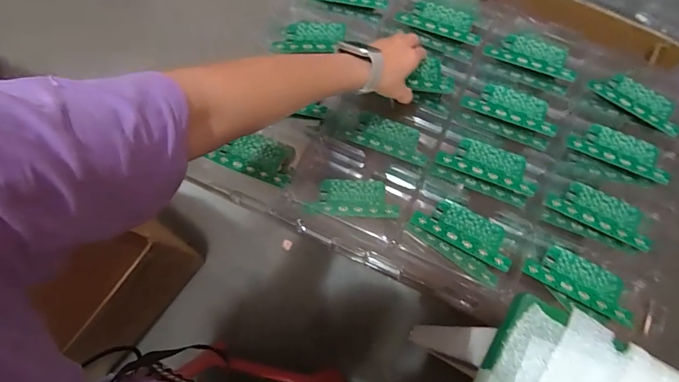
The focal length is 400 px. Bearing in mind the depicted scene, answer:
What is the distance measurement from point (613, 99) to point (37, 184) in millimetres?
687

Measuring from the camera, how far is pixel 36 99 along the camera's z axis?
0.717 feet

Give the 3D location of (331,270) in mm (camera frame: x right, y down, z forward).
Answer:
(-20, 212, 1048)

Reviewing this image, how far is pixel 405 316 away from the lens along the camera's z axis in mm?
981

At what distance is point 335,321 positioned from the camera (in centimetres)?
102.0

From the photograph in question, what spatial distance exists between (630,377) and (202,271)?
985 mm

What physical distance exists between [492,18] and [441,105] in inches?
6.94

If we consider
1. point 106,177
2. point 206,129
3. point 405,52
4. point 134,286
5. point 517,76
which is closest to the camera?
point 106,177

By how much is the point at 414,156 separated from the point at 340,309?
22.80 inches

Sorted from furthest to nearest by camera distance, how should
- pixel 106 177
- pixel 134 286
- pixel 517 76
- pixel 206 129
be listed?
1. pixel 134 286
2. pixel 517 76
3. pixel 206 129
4. pixel 106 177

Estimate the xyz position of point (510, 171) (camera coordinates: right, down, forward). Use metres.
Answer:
(0.238, -0.026, 0.545)

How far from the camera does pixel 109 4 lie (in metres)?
1.403

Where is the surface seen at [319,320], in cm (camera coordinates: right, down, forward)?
(-5.2, 33.7, 102.7)

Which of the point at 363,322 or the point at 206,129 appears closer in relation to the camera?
the point at 206,129

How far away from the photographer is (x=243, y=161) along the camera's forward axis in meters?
0.576

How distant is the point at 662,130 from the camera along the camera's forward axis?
0.554m

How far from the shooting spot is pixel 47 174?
0.207 meters

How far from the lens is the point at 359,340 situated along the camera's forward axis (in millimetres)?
992

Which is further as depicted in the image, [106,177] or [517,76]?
[517,76]

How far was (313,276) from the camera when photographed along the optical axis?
3.449 feet

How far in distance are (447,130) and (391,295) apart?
0.564 meters

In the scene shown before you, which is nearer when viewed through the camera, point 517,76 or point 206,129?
point 206,129

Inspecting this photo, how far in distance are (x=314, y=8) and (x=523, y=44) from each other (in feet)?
1.119
